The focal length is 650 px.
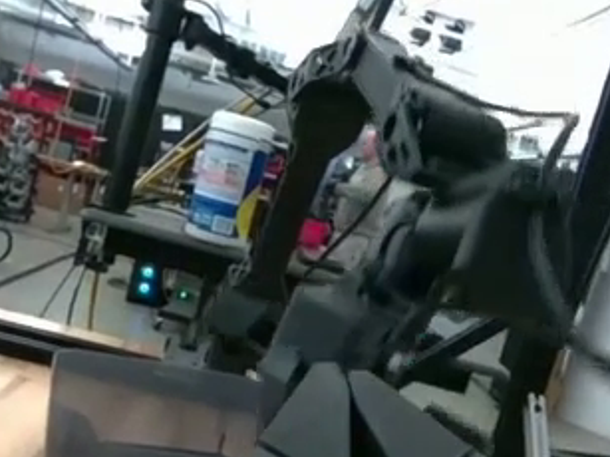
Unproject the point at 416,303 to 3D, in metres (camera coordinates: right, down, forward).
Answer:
(0.068, 0.046, 0.392)

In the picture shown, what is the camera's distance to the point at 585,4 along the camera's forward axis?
4.169 m

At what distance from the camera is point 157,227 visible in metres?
1.085

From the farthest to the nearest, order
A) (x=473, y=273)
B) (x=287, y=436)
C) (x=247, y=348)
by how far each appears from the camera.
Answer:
(x=247, y=348) > (x=473, y=273) > (x=287, y=436)

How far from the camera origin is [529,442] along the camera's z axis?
26.21 inches

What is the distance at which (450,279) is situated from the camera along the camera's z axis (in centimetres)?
38.1

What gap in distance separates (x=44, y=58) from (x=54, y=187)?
0.935 metres

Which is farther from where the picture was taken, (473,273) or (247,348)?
(247,348)

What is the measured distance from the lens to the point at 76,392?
1.470 feet

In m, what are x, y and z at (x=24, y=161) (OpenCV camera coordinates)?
(-1.827, -0.429, 4.198)

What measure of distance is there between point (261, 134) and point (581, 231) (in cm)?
54.2

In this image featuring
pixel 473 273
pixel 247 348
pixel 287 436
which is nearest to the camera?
pixel 287 436

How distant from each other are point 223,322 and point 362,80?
0.296m

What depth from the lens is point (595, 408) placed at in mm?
3402

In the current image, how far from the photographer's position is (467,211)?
378 millimetres

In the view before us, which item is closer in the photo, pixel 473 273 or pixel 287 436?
pixel 287 436

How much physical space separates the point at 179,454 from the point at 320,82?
368 millimetres

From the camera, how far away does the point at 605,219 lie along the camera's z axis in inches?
29.01

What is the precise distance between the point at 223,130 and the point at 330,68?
493 mm

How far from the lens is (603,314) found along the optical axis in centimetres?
392.0

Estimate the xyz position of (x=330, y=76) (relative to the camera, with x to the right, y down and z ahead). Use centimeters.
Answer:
(2.4, -14.2, 62.1)
